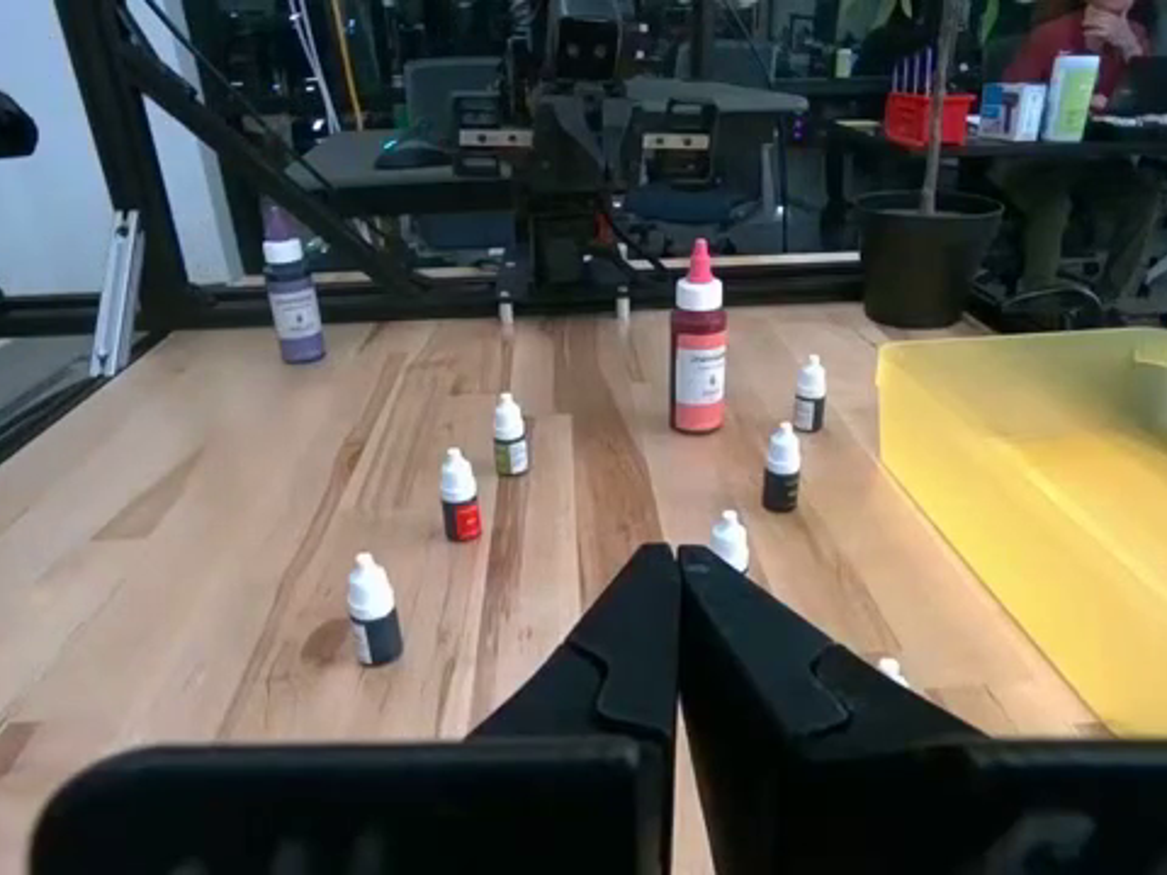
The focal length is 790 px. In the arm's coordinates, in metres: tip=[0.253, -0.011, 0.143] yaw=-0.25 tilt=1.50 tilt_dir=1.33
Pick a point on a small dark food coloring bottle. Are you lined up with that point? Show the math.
Small dark food coloring bottle: at (460, 494)
Spot straight below the gripper: below the picture
Offset right in the picture ≈ -0.086 m
Offset up in the picture ≈ 0.259 m
Picture right, in the arm's axes = (cos(yaw), sin(yaw)) = (cos(-0.25), sin(-0.25)) = (0.969, -0.247)
Picture up, in the arm's axes = (-sin(yaw), cos(yaw)) = (0.247, 0.969)
Move = offset right × picture right + offset up × picture up = -0.086 × (0.969, -0.247) + 0.259 × (0.247, 0.969) = (-0.019, 0.272) m
Goal = tip + move = (0.253, -0.011) + (-0.019, 0.272) = (0.234, 0.261) m
Distance to move = √((-0.019)² + 0.272²) = 0.273 m
Lined up (within 0.02 m)? 0.273 ≥ 0.02, so no
